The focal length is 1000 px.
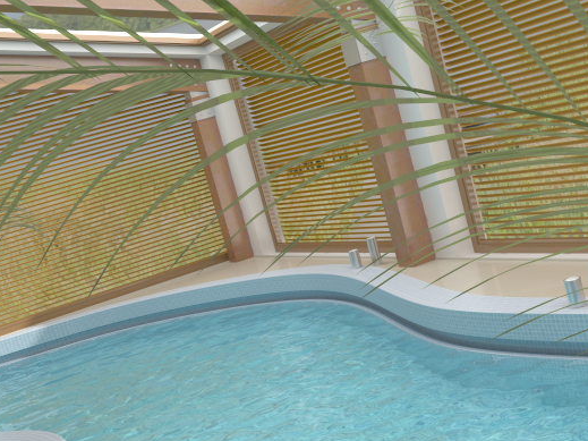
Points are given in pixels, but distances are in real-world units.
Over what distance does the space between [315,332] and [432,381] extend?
2.82 m

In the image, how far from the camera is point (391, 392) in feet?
24.0

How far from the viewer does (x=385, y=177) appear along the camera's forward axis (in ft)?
35.1

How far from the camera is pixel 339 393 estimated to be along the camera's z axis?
25.0 ft

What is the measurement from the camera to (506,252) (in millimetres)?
10075

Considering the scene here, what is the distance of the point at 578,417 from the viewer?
230 inches

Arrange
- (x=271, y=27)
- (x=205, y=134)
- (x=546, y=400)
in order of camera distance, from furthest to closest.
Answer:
(x=205, y=134) → (x=271, y=27) → (x=546, y=400)

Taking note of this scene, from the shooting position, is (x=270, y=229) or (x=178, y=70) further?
(x=270, y=229)

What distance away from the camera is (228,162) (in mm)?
15185

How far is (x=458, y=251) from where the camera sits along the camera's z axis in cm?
1049

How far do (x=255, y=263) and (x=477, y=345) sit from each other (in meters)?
6.88

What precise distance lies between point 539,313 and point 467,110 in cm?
382

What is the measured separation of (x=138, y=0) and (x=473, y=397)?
5019 mm

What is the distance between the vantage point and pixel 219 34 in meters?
13.9

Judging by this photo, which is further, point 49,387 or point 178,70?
point 49,387

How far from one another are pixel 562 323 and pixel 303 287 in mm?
5218

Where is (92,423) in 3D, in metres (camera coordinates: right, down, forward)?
(-1.79, 1.80, 8.75)

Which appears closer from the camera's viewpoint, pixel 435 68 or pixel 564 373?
pixel 435 68

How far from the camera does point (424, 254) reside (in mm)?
10765

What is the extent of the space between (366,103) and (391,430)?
6038mm

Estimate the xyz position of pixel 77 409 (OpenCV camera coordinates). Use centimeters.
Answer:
(-207, 181, 943)

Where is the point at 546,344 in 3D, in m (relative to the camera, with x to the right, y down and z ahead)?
(1.81, 0.89, 7.26)

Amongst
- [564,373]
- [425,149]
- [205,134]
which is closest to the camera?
[564,373]
